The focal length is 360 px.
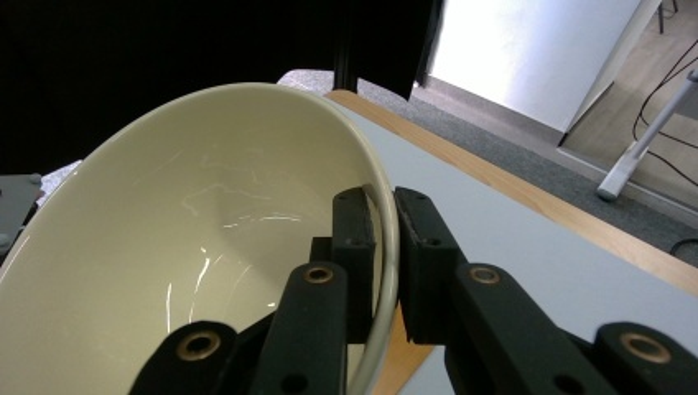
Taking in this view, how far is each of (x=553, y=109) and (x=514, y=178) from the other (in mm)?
1415

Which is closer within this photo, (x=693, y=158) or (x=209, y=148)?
(x=209, y=148)

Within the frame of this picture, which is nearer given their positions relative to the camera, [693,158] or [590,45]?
[590,45]

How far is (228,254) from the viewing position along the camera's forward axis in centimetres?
18.1

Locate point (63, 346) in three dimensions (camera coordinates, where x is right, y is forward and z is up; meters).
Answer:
(-0.102, 0.128, -0.054)

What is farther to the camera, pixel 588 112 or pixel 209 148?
pixel 588 112

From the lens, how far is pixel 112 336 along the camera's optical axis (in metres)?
0.15

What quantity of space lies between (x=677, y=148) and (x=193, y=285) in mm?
2286

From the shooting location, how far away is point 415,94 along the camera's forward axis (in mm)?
1993

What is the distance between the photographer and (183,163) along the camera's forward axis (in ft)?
0.57

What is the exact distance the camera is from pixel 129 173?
0.541 feet

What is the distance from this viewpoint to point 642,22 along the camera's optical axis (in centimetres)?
153.2

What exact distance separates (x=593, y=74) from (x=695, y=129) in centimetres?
93.9

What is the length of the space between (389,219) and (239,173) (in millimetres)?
112

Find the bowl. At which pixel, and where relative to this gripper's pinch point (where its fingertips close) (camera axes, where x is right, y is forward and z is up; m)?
[190, 247], offset (-0.088, 0.066, -0.019)

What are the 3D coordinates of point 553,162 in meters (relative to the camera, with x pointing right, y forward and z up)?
(0.940, 1.628, 0.160)

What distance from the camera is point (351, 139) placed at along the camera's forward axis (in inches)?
4.59

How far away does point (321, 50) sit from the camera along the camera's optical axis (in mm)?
1508
